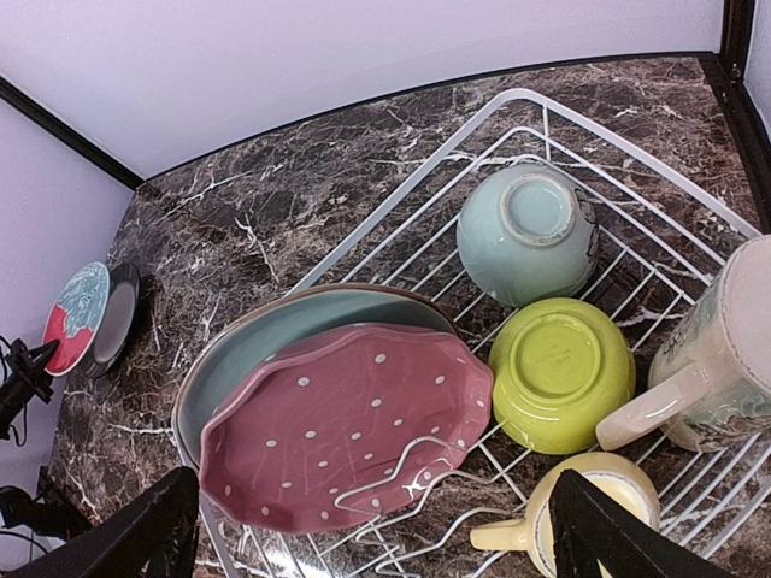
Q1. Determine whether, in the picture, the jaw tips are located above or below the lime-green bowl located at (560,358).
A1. Below

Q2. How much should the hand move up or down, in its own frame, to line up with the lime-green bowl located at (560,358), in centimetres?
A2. Down by 5.3 cm

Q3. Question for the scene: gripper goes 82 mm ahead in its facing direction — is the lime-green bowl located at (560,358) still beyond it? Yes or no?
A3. Yes

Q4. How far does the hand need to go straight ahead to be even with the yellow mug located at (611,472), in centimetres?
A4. About 4.0 cm

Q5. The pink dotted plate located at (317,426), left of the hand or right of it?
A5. Left

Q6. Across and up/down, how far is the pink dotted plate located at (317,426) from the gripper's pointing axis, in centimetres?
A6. Left by 3.3 cm, then down by 7.8 cm

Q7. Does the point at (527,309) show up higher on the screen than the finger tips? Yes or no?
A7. Yes

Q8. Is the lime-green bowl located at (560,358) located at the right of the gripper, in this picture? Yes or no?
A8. Yes

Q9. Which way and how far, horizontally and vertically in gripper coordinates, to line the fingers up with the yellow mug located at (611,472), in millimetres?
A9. Right by 105 mm, then down by 51 mm

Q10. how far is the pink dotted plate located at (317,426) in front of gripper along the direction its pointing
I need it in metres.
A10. About 0.105 m

